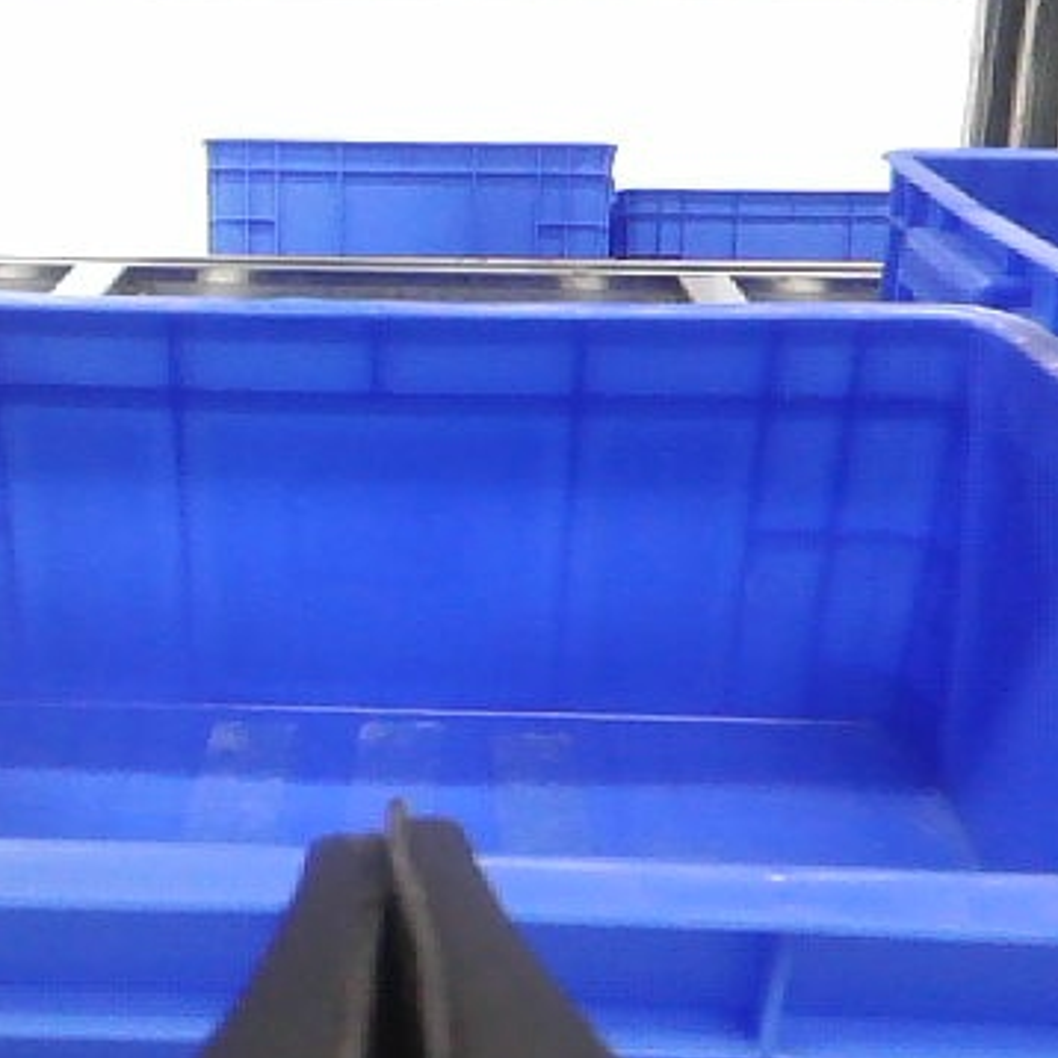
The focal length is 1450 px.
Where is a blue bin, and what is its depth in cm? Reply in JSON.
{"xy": [846, 669], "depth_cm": 54.3}
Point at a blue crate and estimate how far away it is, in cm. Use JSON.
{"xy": [288, 196], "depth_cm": 154.4}
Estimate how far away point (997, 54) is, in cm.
189.6
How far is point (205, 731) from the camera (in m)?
0.547
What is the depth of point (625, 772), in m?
0.524
